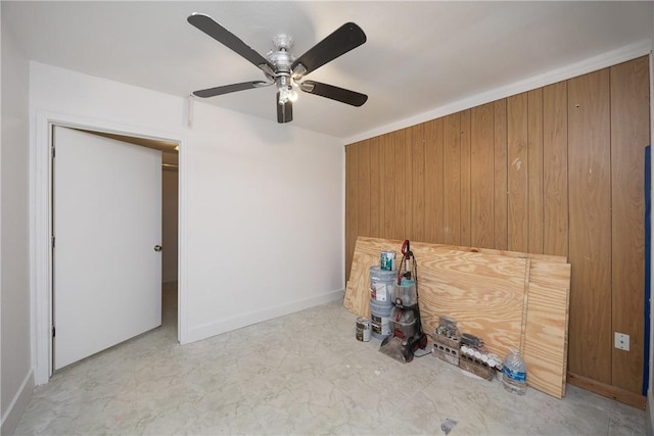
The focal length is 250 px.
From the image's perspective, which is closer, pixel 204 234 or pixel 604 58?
pixel 604 58

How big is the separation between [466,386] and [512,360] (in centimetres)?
41

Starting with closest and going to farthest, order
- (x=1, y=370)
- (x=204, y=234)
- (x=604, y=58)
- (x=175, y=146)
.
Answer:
(x=1, y=370) < (x=604, y=58) < (x=204, y=234) < (x=175, y=146)

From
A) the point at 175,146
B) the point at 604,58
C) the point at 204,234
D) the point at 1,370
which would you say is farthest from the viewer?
the point at 175,146

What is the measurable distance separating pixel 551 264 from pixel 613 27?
5.46 ft

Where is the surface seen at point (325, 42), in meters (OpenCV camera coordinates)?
(-0.01, -0.85, 1.21)

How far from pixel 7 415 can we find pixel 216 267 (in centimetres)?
159

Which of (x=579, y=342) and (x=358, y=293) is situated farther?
(x=358, y=293)

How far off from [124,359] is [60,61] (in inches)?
99.8

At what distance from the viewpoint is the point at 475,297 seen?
7.75 feet

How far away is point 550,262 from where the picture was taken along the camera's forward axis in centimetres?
209

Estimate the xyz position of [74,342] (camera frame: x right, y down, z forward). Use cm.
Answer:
(-221, 109, 221)

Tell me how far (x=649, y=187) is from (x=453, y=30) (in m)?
1.69

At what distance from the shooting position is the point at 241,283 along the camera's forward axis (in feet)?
9.82

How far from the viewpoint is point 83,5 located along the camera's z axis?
4.62 ft

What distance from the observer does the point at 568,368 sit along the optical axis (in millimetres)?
2049

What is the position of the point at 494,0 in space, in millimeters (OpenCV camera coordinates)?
(923, -1203, 1393)

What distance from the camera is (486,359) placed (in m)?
2.05

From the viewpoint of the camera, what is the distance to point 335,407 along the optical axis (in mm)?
1749

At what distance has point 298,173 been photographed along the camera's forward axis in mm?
3506

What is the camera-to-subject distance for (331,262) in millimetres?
3893

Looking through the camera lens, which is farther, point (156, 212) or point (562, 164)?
point (156, 212)

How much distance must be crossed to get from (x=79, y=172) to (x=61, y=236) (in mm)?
571
